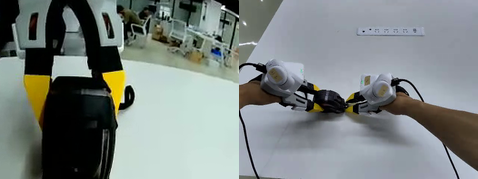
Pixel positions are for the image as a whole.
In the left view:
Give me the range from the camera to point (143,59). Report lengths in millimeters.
About 3165 millimeters
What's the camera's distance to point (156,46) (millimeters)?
About 4364 millimeters
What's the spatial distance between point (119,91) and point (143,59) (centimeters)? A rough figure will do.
About 307 centimeters
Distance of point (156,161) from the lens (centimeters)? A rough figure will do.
About 19 centimeters
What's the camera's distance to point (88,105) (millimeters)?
About 113 millimeters
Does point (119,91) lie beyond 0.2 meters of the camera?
No
